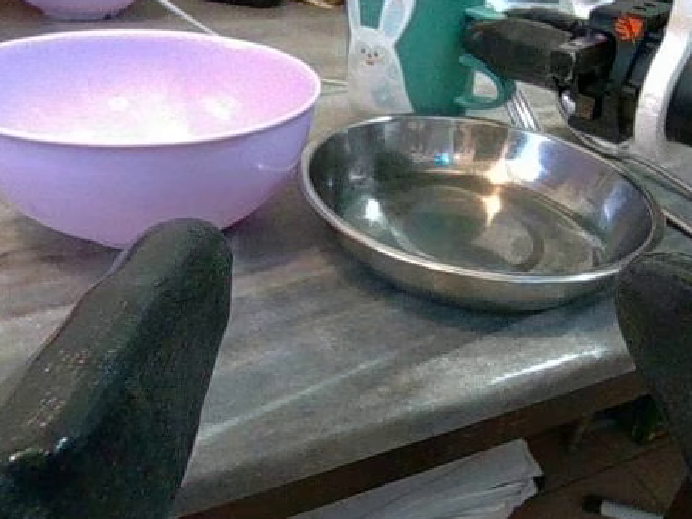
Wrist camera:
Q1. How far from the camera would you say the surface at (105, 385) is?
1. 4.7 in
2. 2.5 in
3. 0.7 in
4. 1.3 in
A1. 2

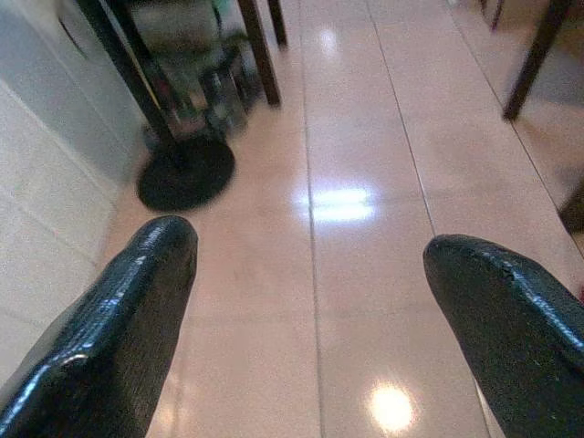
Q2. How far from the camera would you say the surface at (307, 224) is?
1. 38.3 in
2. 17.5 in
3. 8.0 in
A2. 1

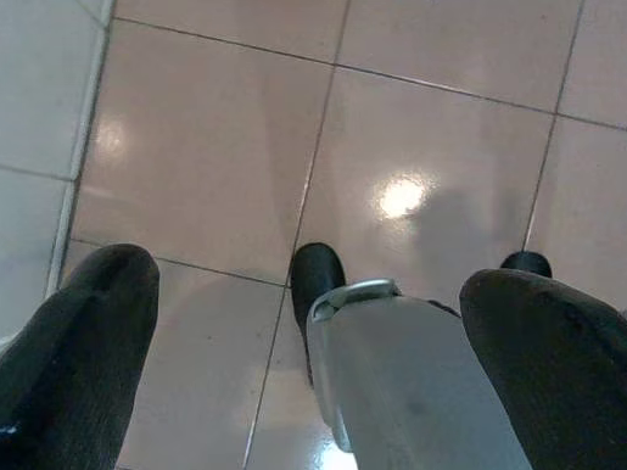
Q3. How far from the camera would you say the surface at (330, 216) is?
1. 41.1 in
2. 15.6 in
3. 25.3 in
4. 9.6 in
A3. 3

